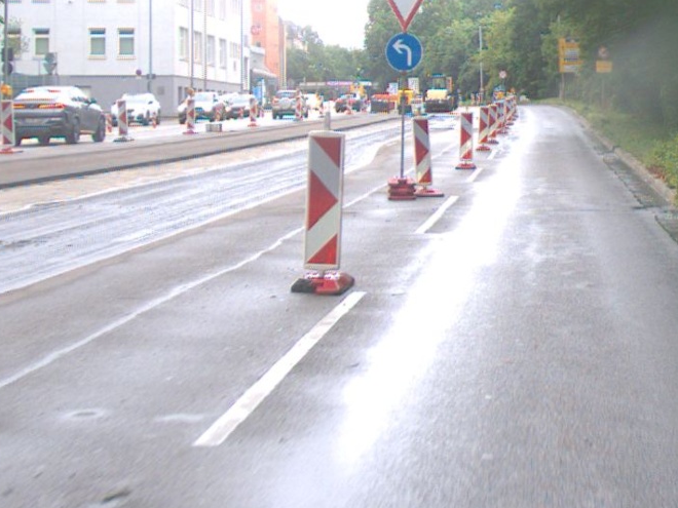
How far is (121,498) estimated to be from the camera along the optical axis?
6717 millimetres

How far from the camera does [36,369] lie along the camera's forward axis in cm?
974

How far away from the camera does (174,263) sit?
16.0m

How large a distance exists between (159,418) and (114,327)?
3.33 m

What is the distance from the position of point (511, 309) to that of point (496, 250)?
456 cm

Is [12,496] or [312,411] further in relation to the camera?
[312,411]

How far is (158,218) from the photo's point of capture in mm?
22368

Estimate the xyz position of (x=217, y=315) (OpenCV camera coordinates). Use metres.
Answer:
(-0.84, 0.40, 12.06)

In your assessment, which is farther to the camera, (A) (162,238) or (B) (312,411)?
(A) (162,238)

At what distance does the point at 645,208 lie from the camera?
2333cm

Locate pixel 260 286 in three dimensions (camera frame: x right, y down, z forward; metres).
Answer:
(-0.63, 0.25, 14.00)

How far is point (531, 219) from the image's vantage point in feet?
70.7

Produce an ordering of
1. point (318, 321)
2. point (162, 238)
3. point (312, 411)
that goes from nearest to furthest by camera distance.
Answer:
point (312, 411), point (318, 321), point (162, 238)

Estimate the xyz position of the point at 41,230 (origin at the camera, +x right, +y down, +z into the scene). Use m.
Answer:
(-3.43, -0.29, 20.17)

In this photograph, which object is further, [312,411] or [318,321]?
[318,321]

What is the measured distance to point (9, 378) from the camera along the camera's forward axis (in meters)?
9.46

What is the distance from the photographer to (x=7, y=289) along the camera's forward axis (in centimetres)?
1436

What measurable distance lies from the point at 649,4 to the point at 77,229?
33.2 meters

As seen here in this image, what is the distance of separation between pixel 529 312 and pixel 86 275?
4481 millimetres

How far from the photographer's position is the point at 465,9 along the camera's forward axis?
26474mm

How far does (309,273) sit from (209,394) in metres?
5.05

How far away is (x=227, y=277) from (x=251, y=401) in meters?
5.96

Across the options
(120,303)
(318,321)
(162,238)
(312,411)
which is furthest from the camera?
(162,238)
